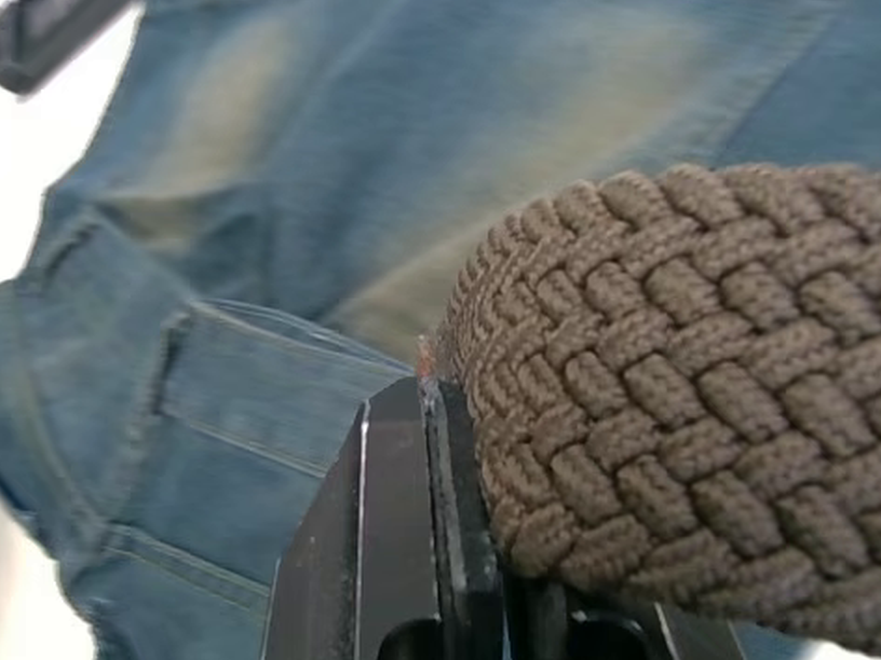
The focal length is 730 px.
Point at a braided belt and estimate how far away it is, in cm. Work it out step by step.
Position in the image: (725, 444)
Edges: (731, 168), (731, 618)
Apparent size = 618 - 168 = 450 px
True size ≈ 3.6 cm
Distance = focal length * true size / apparent size = 730 * 3.6 / 450 = 5.8 cm
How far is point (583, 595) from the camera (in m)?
0.06
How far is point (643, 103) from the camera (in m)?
0.28
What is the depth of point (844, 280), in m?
0.06
